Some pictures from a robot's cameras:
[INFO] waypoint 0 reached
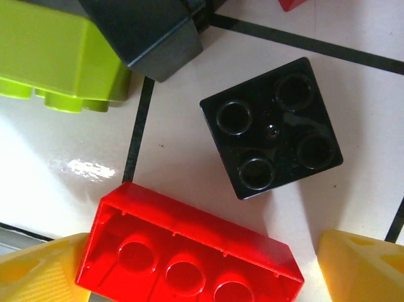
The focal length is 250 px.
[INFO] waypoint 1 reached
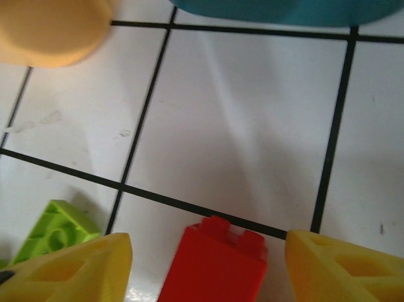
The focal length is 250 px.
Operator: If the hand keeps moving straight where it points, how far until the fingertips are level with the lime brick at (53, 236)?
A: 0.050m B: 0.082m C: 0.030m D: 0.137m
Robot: C: 0.030m
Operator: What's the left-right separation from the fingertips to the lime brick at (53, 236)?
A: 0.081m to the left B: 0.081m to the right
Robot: A: 0.081m to the left
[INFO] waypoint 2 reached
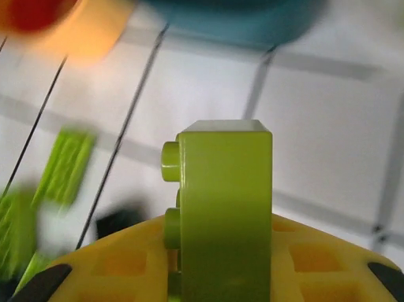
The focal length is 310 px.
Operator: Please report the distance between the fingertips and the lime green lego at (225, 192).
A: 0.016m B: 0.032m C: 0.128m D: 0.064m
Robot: B: 0.032m
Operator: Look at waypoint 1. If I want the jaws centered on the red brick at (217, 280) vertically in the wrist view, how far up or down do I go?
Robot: 0.005m down
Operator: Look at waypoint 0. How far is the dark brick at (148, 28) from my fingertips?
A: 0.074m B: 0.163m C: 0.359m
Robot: A: 0.074m
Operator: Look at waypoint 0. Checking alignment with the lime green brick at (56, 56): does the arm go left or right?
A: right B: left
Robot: B: left
